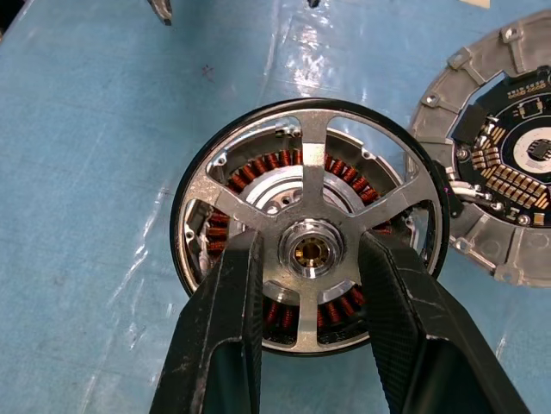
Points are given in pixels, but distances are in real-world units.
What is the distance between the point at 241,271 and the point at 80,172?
0.134m

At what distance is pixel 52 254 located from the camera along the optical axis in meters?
0.156

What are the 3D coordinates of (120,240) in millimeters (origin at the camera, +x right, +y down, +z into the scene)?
(-71, 15, 160)

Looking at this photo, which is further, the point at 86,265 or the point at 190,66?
the point at 190,66

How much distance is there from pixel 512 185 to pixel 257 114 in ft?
0.320

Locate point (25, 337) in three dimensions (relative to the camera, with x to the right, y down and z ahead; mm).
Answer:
(-104, 54, 143)

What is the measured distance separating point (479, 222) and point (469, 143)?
3.1 centimetres

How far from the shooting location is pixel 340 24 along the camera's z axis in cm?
21.5

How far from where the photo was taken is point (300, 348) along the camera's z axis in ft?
0.347

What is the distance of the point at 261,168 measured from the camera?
0.431 feet

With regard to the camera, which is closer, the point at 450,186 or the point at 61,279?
the point at 450,186

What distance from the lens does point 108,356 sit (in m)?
0.143

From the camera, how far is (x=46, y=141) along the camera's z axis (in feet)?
0.574

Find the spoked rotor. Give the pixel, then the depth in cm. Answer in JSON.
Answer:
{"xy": [314, 146], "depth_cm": 9.5}

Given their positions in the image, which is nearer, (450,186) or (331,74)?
(450,186)

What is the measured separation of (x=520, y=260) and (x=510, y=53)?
0.075 meters

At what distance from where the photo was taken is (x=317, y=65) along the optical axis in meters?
0.203

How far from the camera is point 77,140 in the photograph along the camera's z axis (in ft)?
0.578
